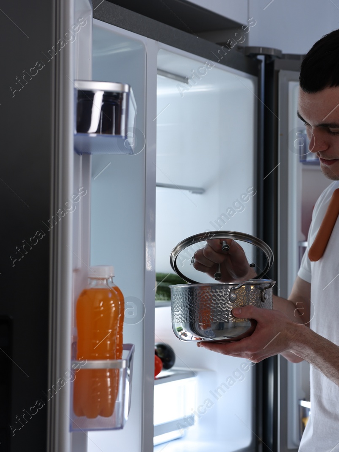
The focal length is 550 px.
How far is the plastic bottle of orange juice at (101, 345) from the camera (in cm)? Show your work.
Edges: (100, 265), (95, 417)
True size ≈ 24.0 cm
Size in pixels = √((100 − 95)² + (417 − 265)²) = 152 px
Depth = focal length × true size / size in pixels = 550 × 24.0 / 152 = 86.8 cm
